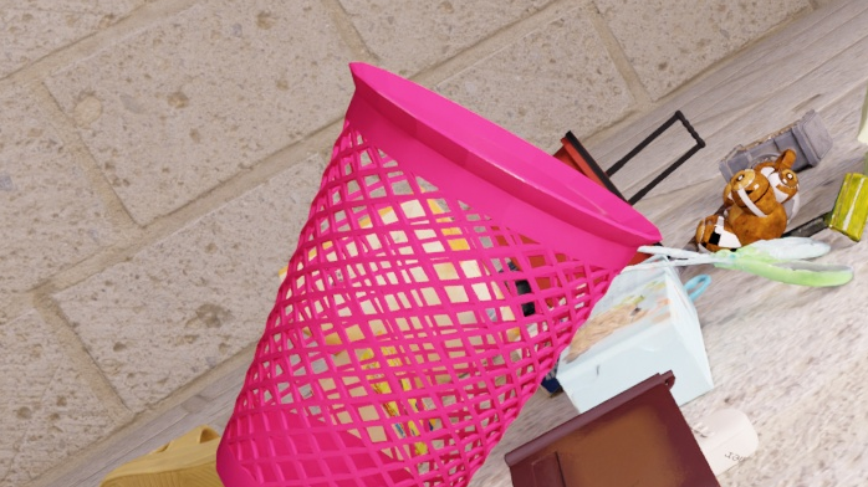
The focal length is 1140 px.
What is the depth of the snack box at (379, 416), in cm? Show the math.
Edge pixels: (328, 323), (414, 456)
Physical size parallel to the image plane ≈ 12.3 cm
Apparent size = √((414 − 328)² + (456 − 323)²) = 158 px
Distance = focal length × physical size / apparent size = 1140 × 12.3 / 158 = 88.7 cm
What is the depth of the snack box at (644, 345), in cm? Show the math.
Edge pixels: (555, 372), (712, 372)
Physical size parallel to the image plane ≈ 9.7 cm
Apparent size = 712 − 555 = 157 px
Distance = focal length × physical size / apparent size = 1140 × 9.7 / 157 = 70.4 cm
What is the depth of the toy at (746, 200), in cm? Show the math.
Edge pixels: (695, 232), (799, 185)
Physical size parallel to the image plane ≈ 8.9 cm
Apparent size = √((799 − 695)² + (232 − 185)²) = 114 px
Distance = focal length × physical size / apparent size = 1140 × 8.9 / 114 = 89.0 cm
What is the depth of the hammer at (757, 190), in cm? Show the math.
Edge pixels: (814, 110), (687, 248)
Physical size parallel to the image plane ≈ 16.6 cm
Apparent size = √((814 − 687)² + (248 − 110)²) = 188 px
Distance = focal length × physical size / apparent size = 1140 × 16.6 / 188 = 100.7 cm
